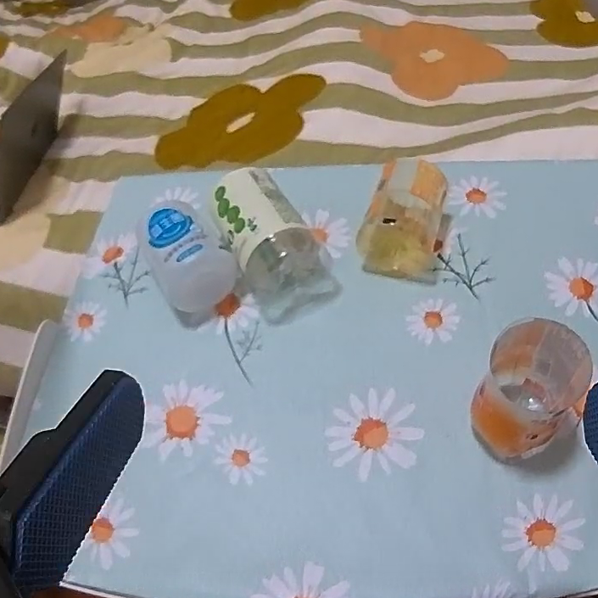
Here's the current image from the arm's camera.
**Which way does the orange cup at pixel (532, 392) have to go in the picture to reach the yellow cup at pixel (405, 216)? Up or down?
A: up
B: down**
A: up

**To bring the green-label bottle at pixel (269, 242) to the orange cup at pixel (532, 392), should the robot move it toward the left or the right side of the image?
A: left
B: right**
B: right

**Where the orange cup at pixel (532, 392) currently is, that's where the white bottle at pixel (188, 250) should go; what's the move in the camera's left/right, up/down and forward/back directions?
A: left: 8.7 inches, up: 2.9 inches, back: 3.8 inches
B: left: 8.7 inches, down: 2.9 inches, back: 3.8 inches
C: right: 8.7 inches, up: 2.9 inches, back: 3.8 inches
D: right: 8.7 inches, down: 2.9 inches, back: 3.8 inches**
D: right: 8.7 inches, down: 2.9 inches, back: 3.8 inches

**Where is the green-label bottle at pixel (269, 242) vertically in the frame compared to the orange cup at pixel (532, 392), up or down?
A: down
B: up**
B: up

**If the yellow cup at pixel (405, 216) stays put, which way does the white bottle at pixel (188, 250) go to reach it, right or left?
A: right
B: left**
A: right

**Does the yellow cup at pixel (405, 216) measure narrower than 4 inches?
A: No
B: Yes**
B: Yes

